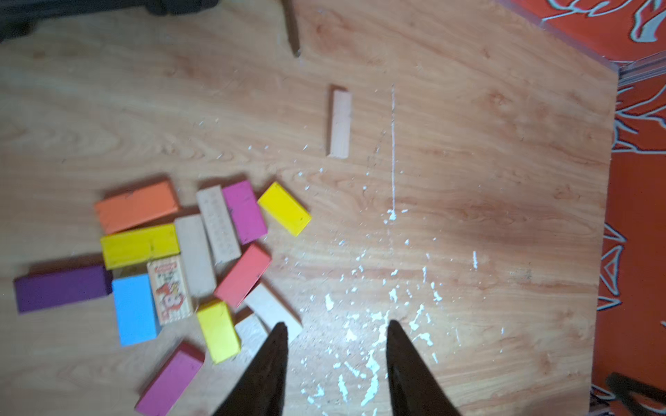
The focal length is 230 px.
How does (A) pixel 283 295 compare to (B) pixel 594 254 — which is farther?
(B) pixel 594 254

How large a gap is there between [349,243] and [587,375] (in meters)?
0.639

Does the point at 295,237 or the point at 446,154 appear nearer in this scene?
the point at 295,237

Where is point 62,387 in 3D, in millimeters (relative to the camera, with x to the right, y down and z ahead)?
(-254, 162, 216)

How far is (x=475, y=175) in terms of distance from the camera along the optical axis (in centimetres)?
38.4

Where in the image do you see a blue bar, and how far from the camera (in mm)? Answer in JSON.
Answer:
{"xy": [135, 309], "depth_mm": 222}

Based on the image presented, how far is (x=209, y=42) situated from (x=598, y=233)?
0.796 m

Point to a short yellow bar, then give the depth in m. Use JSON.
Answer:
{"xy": [285, 209], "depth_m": 0.269}

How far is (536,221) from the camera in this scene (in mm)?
440

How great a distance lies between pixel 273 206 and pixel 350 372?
23.4cm

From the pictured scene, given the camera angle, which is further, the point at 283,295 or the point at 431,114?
the point at 431,114

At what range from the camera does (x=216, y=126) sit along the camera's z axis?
10.08 inches

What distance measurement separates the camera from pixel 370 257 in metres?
0.321

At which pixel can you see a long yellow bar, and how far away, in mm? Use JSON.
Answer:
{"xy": [140, 245], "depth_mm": 224}

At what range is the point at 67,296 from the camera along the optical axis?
0.206 meters

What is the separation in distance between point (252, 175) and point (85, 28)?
19.2cm

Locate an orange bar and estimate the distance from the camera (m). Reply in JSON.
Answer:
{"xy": [136, 205], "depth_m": 0.222}

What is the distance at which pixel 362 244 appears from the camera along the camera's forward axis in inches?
12.47

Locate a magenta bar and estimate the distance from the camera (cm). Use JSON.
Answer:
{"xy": [244, 212], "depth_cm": 25.4}

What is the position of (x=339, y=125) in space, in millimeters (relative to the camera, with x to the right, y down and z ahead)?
(3, -88, 291)

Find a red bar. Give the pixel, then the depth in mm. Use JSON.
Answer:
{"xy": [243, 275], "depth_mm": 255}

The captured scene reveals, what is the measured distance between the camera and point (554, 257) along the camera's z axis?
1.514ft

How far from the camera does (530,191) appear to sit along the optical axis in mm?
433
